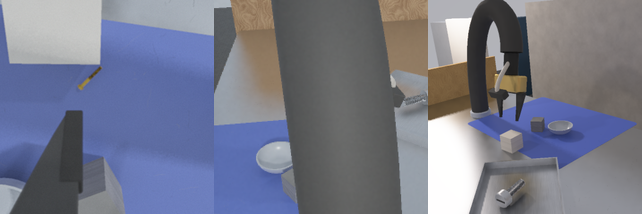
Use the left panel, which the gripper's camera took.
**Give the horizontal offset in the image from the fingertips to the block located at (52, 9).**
left by 5.1 centimeters

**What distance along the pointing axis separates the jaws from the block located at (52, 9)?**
3.8 centimeters

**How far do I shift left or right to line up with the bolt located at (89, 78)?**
left by 3.1 centimeters

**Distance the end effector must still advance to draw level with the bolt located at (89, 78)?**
7.1 centimeters

